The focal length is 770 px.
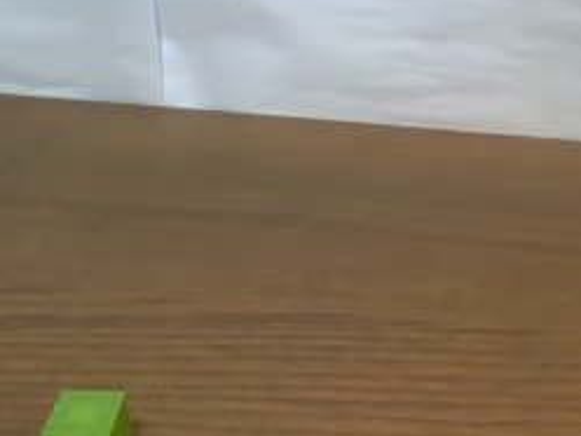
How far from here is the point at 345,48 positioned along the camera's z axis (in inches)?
24.31

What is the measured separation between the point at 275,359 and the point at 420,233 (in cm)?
15.0

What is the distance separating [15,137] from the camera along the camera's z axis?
61.6 cm

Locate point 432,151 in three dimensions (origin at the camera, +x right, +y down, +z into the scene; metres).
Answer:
(0.112, -0.052, 0.595)

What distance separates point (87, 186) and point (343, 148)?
18.7 cm

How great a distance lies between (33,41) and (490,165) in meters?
0.383

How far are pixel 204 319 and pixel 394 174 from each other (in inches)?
8.19

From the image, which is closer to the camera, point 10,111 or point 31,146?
point 31,146

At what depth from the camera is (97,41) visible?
25.89 inches

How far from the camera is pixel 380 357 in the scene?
383 millimetres

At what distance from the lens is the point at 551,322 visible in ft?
1.323

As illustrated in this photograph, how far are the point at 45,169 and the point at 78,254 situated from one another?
0.119 m

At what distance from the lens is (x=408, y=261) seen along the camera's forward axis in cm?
45.9

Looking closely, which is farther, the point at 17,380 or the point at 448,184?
the point at 448,184

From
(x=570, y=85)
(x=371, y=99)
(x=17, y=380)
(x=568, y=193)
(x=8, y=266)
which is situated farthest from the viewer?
(x=371, y=99)

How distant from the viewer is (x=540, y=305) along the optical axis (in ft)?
1.367

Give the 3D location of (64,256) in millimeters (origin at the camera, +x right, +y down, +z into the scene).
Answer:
(-129, 24, 471)

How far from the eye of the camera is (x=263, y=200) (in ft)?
1.735

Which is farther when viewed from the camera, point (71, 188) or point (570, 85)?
point (570, 85)

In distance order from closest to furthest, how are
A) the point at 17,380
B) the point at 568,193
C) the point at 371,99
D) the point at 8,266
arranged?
the point at 17,380
the point at 8,266
the point at 568,193
the point at 371,99

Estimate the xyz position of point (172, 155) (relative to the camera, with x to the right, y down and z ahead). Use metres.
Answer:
(-0.084, -0.045, 0.588)

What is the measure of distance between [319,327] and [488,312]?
93mm

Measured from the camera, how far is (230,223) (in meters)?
0.501
